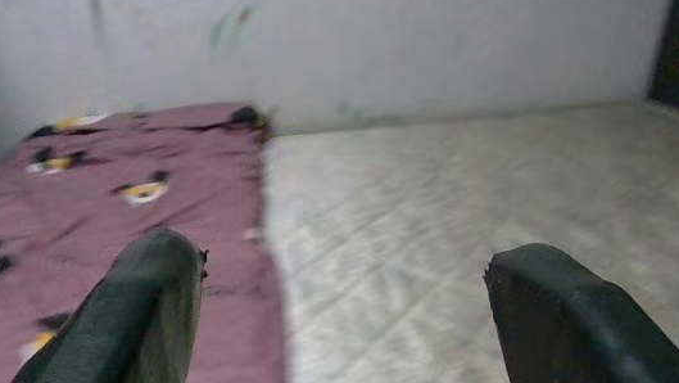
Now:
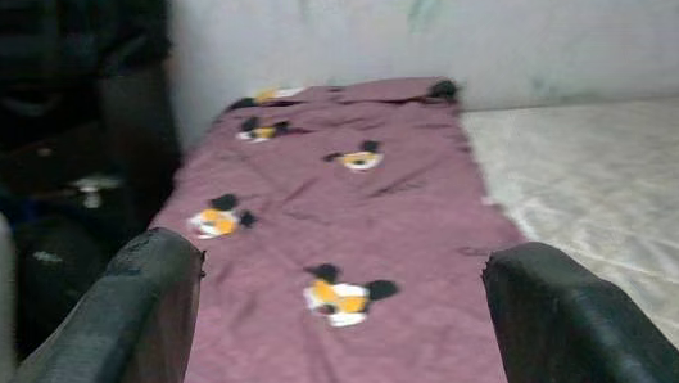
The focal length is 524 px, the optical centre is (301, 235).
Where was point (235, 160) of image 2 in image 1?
[16, 195]
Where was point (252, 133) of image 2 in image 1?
[45, 164]
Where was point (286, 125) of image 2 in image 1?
[83, 155]
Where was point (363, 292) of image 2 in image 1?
hidden
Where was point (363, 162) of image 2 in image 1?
[148, 195]
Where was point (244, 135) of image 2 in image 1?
[36, 167]
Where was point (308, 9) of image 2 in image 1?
[105, 34]
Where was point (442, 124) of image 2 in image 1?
[238, 151]
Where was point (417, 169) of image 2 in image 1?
[197, 201]
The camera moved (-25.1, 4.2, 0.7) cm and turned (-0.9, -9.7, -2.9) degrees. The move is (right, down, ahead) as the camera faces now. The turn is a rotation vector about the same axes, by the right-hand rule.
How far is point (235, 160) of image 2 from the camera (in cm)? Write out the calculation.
Same point in image 1: (16, 195)
Lens distortion: small
With the camera's turn undone = (16, 195) rotated by (0.9, 9.7, 2.9) degrees = (124, 179)
Parallax in x = 124 - 235 = -111 px
Pixels from centre = 124 - 301 = -177 px
Depth = (focal length · move right - pixels from centre · move ahead) / parallax = (524 · (-25.1) - (-177) · 0.7) / (-111) = (-13152.4 - (-123.9)) / (-111) = -13028.5 / (-111) = 117.4 cm
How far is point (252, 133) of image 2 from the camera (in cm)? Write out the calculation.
Same point in image 1: (45, 164)
Lens distortion: small
With the camera's turn undone = (45, 164) rotated by (0.9, 9.7, 2.9) degrees = (151, 150)
Parallax in x = 151 - 252 = -101 px
Pixels from centre = 151 - 301 = -150 px
Depth = (focal length · move right - pixels from centre · move ahead) / parallax = (524 · (-25.1) - (-150) · 0.7) / (-101) = (-13152.4 - (-105)) / (-101) = -13047.4 / (-101) = 129.2 cm
